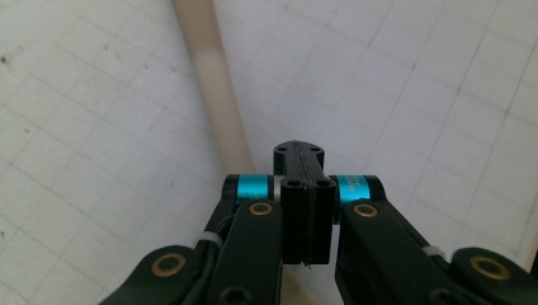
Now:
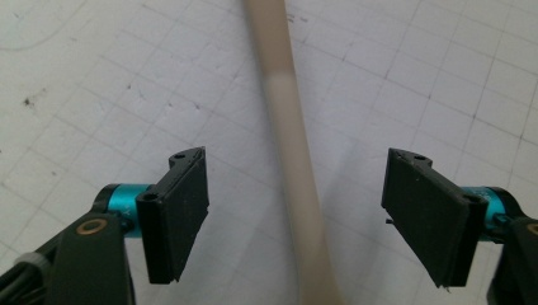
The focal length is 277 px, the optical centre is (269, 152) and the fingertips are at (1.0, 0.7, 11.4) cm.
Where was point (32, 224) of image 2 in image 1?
[3, 179]
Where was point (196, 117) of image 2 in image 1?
[171, 80]
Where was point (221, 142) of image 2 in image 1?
[194, 106]
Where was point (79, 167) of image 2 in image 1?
[52, 125]
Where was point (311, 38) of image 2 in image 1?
[295, 3]
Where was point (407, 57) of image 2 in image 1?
[394, 26]
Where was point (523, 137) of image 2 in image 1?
[509, 111]
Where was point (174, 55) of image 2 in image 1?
[153, 17]
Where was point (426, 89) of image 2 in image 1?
[411, 59]
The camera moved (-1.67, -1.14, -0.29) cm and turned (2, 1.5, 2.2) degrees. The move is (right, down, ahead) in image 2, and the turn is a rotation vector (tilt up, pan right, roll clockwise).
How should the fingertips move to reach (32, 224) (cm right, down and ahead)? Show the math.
Match in image 1: (3, 179)
Lens distortion: small
With the camera's turn undone = (3, 179) rotated by (-2, -1.5, -2.2) degrees = (-11, 200)
Disparity in x = -11 - 32 = -43 px
Pixels from centre = -11 - 269 = -280 px
Depth = (focal length × move right - pixels from centre × move ahead) / disparity = (277 × (-1.67) - (-280) × (-0.29)) / (-43) = (-462.59 - 81.2) / (-43) = -543.79 / (-43) = 12.6 cm
Right of the camera = (x - centre x) × depth / focal length = (32 - 269) × 12.6 / 277 = -10.8 cm
Down from the camera = (y - centre y) × depth / focal length = (224 - 152) × 12.6 / 277 = 3.3 cm
From the fingertips = (right, down, depth) - fingertips = (-10.8, 3.3, 12.6) - (1.0, 0.7, 11.4) = (-11.8, 2.6, 1.2) cm
If I closed now, would that point be between the fingertips? no
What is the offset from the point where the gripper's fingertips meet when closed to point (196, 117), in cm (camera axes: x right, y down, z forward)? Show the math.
Match in image 1: (171, 80)
Lens distortion: small
With the camera's turn undone = (171, 80) rotated by (-2, -1.5, -2.2) degrees = (161, 94)
Disparity in x = 161 - 196 = -35 px
Pixels from centre = 161 - 269 = -108 px
Depth = (focal length × move right - pixels from centre × move ahead) / disparity = (277 × (-1.67) - (-108) × (-0.29)) / (-35) = (-462.59 - 31.32) / (-35) = -493.91 / (-35) = 14.1 cm
Right of the camera = (x - centre x) × depth / focal length = (196 - 269) × 14.1 / 277 = -3.7 cm
Down from the camera = (y - centre y) × depth / focal length = (117 - 152) × 14.1 / 277 = -1.8 cm
From the fingertips = (right, down, depth) - fingertips = (-3.7, -1.8, 14.1) - (1.0, 0.7, 11.4) = (-4.7, -2.5, 2.7) cm
If I closed now, would that point be between the fingertips? no
